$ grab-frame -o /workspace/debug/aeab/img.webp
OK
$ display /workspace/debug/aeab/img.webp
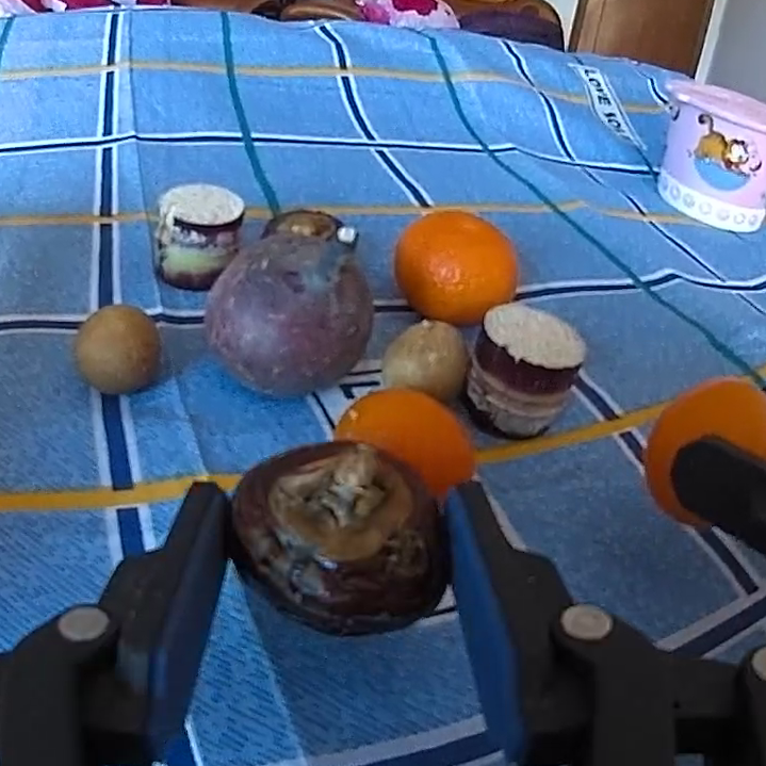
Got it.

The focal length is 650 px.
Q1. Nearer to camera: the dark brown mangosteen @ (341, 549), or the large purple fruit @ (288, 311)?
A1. the dark brown mangosteen

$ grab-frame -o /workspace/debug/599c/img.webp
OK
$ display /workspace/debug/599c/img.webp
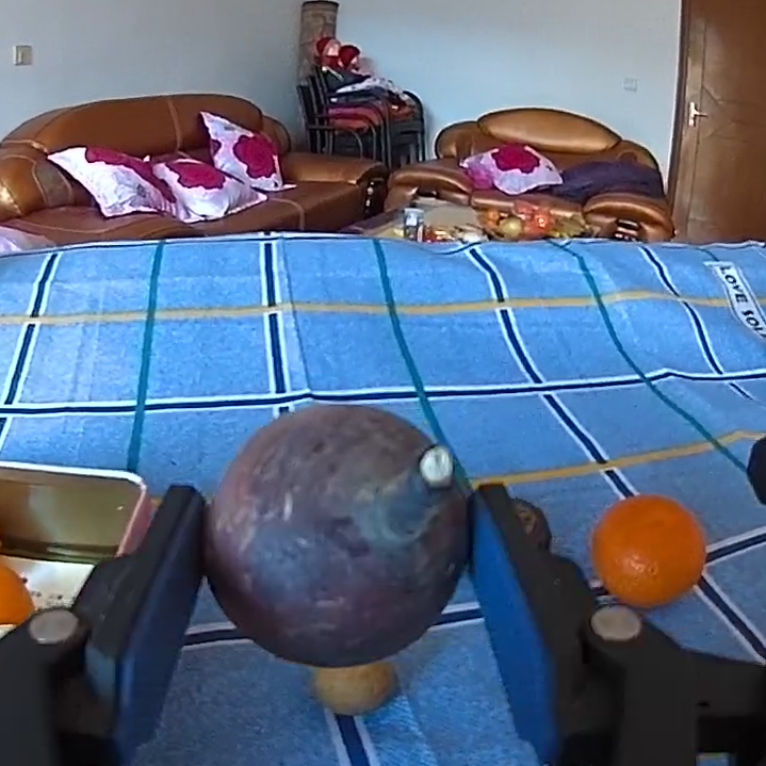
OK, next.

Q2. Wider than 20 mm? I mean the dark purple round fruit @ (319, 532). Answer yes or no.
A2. yes

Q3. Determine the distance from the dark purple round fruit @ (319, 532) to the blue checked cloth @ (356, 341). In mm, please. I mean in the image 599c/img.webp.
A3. 299 mm

